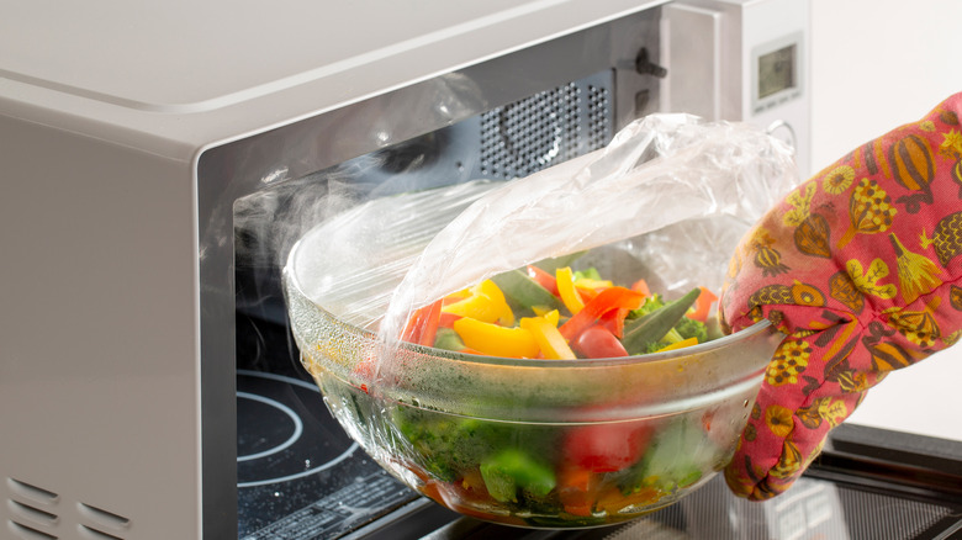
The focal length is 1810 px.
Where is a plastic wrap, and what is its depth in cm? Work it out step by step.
Location: (554, 215)
Opposite edges: (302, 281), (794, 167)
Apparent span = √((794 − 302)² + (281 − 167)²) = 505 px
Physical span ≈ 25.9 cm
Depth = focal length × physical span ÷ apparent span = 1810 × 25.9 ÷ 505 = 92.8 cm
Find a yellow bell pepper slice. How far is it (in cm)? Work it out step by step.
Location: (496, 339)
Opposite edges: (453, 327), (537, 349)
Apparent span = √((537 − 453)² + (349 − 327)²) = 87 px
Physical span ≈ 4.1 cm
Depth = focal length × physical span ÷ apparent span = 1810 × 4.1 ÷ 87 = 85.3 cm
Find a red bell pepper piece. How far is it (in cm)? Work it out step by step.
Location: (606, 445)
Opposite edges: (563, 451), (650, 438)
Apparent span = √((650 − 563)² + (451 − 438)²) = 88 px
Physical span ≈ 4.0 cm
Depth = focal length × physical span ÷ apparent span = 1810 × 4.0 ÷ 88 = 82.3 cm
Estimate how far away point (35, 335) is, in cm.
82.7
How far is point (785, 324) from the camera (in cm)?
85.8
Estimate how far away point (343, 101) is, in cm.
81.3
